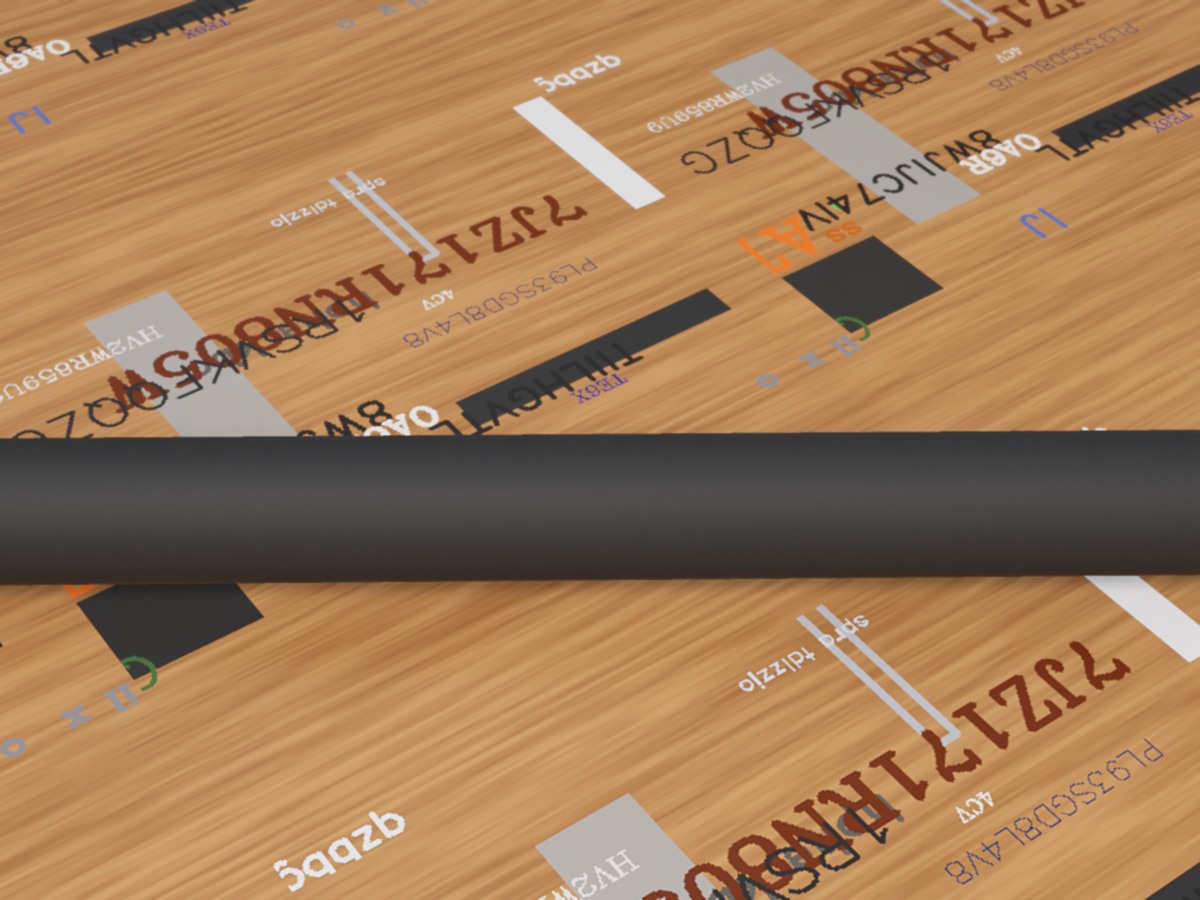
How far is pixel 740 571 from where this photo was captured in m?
0.37

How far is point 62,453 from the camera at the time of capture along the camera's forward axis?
36.6 centimetres

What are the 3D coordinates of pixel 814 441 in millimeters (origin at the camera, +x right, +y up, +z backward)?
(36, 1, -370)

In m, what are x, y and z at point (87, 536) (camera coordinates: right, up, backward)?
(-0.084, -0.014, -0.362)

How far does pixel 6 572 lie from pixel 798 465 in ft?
0.43

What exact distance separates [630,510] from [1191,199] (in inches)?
6.63

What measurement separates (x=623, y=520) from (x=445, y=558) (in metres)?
0.03

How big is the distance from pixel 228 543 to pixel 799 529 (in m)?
0.09

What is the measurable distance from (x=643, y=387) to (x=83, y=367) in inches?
4.21

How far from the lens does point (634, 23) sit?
514 mm

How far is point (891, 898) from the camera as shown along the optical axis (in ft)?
1.09

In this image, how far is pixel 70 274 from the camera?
1.452ft

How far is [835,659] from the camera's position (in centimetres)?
36.8

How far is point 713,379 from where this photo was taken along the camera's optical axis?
42.1 centimetres

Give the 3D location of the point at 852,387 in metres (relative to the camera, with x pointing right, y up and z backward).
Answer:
(0.048, 0.012, -0.419)

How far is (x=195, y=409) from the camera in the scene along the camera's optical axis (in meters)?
0.41

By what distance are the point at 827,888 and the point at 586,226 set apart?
0.17 m

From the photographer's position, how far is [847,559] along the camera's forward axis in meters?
0.37
